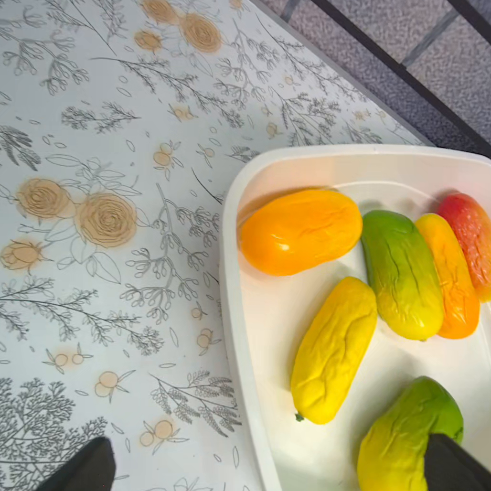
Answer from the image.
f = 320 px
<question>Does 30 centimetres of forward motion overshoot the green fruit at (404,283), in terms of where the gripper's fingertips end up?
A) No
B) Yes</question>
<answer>B)</answer>
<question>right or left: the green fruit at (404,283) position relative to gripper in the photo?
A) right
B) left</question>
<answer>A)</answer>
